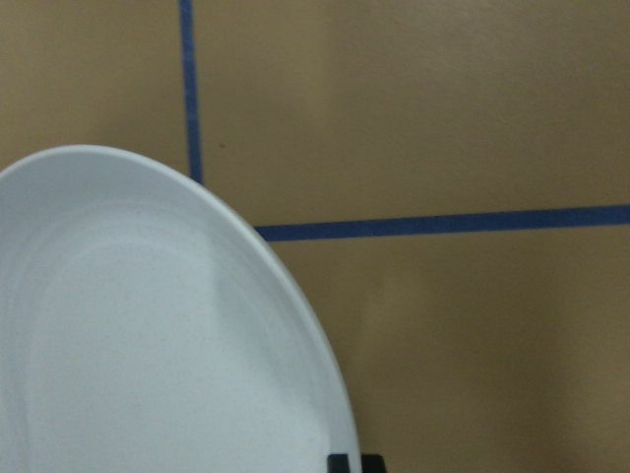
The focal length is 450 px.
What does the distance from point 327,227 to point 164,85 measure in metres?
0.146

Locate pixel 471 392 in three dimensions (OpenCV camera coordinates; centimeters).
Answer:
(8.5, 8.7, 25.1)

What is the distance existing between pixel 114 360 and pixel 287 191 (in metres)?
0.134

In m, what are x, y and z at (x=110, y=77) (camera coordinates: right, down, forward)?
(-0.142, -0.109, 0.314)

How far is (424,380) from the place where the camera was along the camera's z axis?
258mm

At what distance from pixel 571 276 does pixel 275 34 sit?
0.709 feet

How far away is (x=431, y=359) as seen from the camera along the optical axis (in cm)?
25.6

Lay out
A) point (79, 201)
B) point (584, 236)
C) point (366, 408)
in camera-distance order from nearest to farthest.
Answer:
point (79, 201), point (584, 236), point (366, 408)

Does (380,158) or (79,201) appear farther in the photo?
(380,158)

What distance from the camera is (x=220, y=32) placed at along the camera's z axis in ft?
0.943

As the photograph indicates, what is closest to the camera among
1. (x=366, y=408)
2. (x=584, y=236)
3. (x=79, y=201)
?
(x=79, y=201)

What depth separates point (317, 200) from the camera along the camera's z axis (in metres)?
0.272

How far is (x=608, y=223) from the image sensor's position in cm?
22.9

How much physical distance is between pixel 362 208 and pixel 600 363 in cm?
14.7

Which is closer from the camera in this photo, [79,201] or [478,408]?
[79,201]

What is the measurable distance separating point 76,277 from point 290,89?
6.23 inches

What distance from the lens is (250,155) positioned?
0.935 ft

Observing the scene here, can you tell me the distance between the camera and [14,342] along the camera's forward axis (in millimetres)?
214

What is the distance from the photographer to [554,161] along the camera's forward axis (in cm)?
23.5

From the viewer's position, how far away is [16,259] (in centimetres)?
20.5

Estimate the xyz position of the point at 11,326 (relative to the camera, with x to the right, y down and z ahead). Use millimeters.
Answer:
(-143, 43, 213)

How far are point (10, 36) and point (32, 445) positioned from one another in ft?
0.962
